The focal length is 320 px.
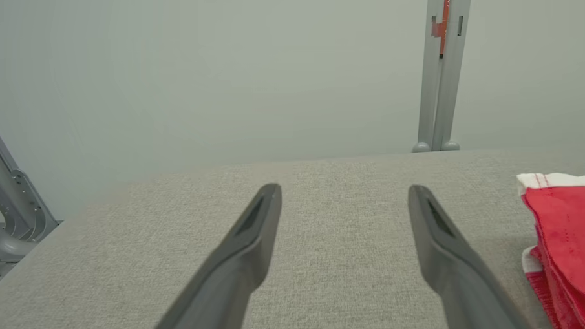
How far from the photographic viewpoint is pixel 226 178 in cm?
39.9

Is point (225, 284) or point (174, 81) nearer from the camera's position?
point (225, 284)

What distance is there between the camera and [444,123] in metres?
0.668

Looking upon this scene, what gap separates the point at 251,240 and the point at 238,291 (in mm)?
12

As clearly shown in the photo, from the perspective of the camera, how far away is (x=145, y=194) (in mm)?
404

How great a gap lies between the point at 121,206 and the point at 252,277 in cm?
35.9

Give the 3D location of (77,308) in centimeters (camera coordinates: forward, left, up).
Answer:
(25.4, 16.5, -11.1)

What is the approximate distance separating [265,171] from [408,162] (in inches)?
6.96

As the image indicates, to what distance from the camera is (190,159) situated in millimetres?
775

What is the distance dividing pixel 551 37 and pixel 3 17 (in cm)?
105.7

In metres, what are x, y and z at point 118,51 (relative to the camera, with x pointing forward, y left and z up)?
(0.667, 0.338, 0.221)

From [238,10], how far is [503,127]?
601 millimetres

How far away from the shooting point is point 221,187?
1.253 feet

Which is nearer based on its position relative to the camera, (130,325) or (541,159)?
(130,325)

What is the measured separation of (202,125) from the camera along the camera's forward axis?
728 millimetres

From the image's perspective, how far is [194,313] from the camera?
0.063m

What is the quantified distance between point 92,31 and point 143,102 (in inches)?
6.02

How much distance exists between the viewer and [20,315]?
0.261 metres

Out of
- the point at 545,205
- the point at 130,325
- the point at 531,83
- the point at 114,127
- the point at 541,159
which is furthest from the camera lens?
the point at 114,127

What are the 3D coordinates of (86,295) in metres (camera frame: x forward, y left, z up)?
(0.265, 0.164, -0.105)

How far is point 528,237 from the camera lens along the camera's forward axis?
231 millimetres

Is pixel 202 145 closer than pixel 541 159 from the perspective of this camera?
No

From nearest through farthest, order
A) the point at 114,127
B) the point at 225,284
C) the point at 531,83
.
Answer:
1. the point at 225,284
2. the point at 531,83
3. the point at 114,127
